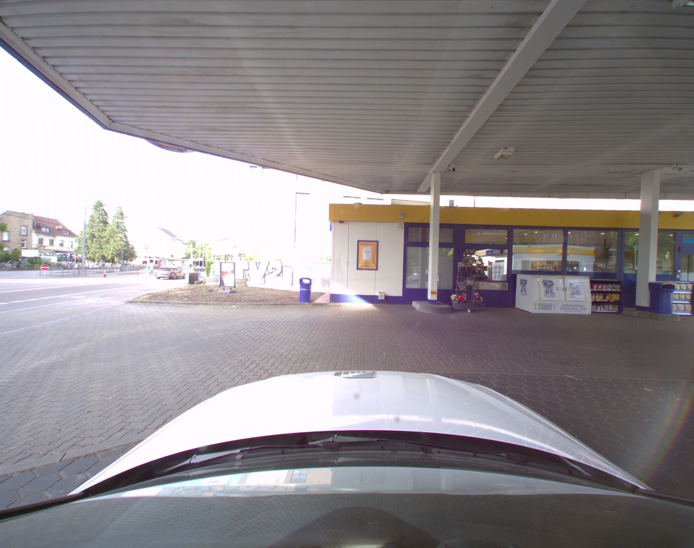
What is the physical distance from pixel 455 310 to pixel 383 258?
2.94 metres

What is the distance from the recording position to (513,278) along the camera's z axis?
9.22 meters

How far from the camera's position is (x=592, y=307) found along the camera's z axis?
8640 mm

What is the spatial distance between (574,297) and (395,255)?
5734 mm

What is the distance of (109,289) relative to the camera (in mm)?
17403

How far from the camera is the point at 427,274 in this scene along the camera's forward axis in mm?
9360

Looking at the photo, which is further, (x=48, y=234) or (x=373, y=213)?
(x=48, y=234)

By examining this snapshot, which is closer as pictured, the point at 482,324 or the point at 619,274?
the point at 482,324

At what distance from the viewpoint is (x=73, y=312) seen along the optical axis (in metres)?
9.04

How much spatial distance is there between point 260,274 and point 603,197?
18.2m

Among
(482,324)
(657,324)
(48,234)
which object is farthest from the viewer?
(48,234)

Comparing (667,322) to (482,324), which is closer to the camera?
(482,324)

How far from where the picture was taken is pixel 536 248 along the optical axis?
46.2ft

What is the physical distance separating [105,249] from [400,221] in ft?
262

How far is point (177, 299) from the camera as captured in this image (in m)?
10.9

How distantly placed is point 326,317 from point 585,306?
815 cm

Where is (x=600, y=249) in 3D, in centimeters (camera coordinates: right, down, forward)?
(1336, -123, 1397)

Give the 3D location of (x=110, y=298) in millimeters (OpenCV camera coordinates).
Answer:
(-12586, 1319, 13537)

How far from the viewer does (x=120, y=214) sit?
64.9m

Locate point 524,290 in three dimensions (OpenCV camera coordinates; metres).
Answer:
(5.77, 0.60, 8.68)

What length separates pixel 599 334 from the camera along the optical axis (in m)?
6.01

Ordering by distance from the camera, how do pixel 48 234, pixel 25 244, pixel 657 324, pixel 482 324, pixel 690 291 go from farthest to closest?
1. pixel 48 234
2. pixel 25 244
3. pixel 690 291
4. pixel 657 324
5. pixel 482 324

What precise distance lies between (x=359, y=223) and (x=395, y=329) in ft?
14.6
